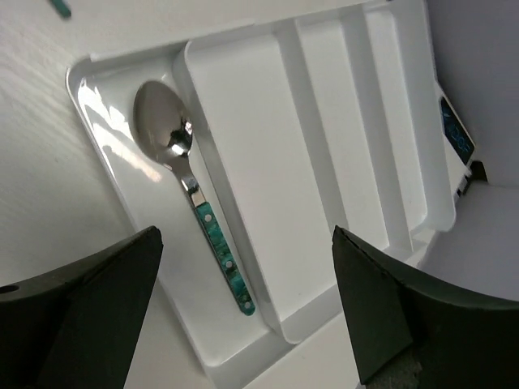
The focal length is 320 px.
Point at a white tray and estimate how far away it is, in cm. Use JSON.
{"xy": [314, 107], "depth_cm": 28.4}
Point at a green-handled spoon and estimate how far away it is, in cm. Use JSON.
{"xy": [163, 129], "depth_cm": 23.5}
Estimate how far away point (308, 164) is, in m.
0.31
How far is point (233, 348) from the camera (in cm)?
29.3
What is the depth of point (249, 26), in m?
0.25
